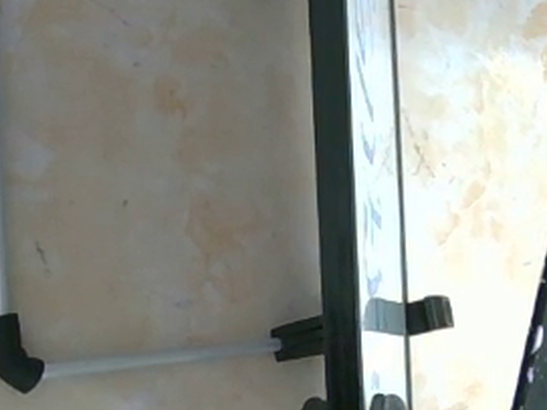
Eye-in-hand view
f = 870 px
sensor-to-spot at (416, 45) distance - 387 mm.
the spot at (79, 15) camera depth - 302 mm.
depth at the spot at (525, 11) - 431 mm.
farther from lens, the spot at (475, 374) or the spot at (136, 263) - The spot at (475, 374).
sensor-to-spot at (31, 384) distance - 273 mm.
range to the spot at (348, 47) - 131 mm.
